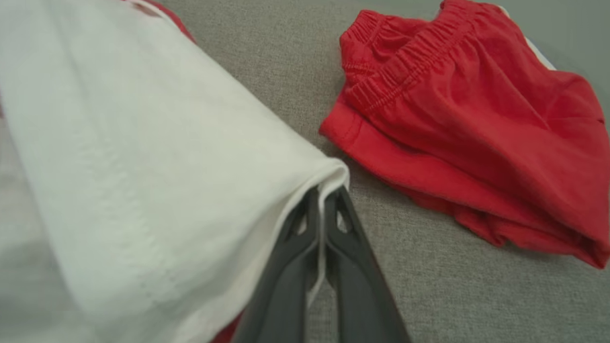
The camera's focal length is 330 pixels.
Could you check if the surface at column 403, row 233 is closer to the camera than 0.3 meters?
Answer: yes
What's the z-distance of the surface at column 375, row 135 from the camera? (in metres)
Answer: Its depth is about 0.165 meters.
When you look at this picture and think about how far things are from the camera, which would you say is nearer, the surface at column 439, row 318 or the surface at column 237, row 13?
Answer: The surface at column 439, row 318 is nearer.
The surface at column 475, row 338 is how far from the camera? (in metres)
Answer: That's 0.138 meters.
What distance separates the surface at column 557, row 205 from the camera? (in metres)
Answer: I'd say 0.137 meters.
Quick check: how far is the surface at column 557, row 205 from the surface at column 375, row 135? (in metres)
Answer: ~0.084 meters
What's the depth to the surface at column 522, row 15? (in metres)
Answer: I'd estimate 0.533 meters.
